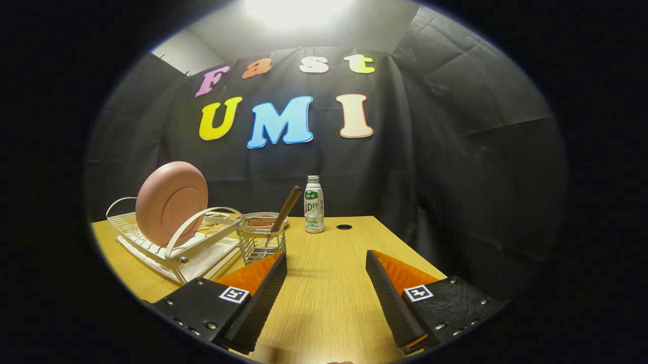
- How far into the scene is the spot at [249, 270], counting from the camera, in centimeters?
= 10.1
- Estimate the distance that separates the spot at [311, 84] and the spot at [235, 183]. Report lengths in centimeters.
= 77.5
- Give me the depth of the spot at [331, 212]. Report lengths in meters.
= 0.771
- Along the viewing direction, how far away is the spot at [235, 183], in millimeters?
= 761
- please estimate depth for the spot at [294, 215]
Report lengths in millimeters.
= 758
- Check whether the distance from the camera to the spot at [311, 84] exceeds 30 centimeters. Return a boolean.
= true
